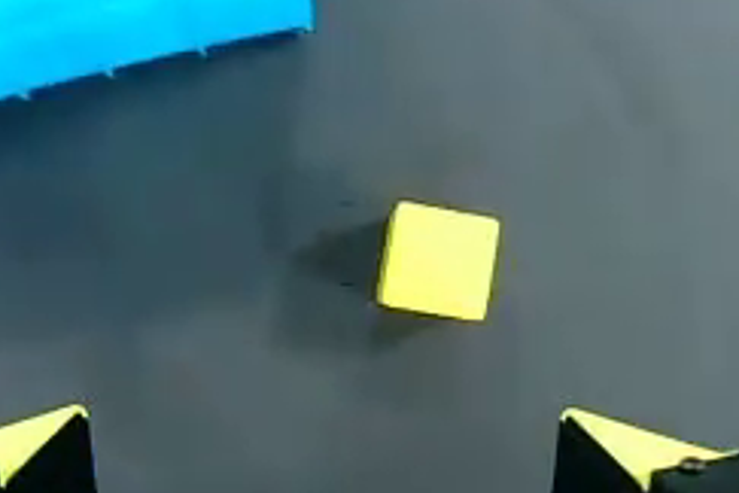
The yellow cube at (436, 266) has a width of 0.032 m.
